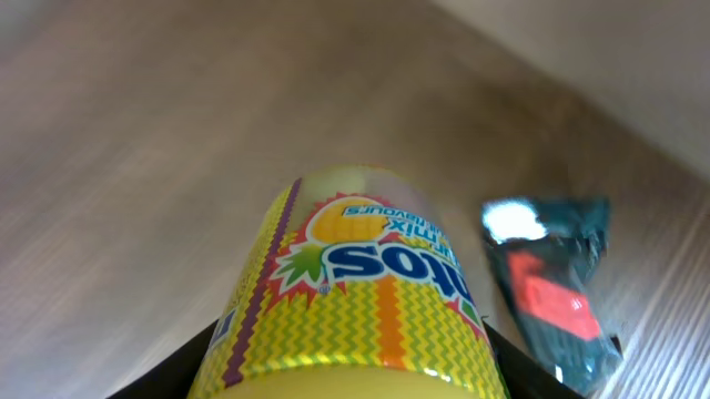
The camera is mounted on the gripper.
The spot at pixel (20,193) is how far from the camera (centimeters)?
About 26.2 cm

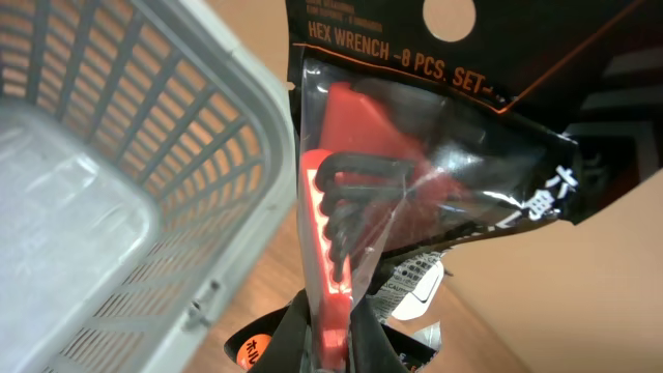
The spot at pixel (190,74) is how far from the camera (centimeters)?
About 27.3 cm

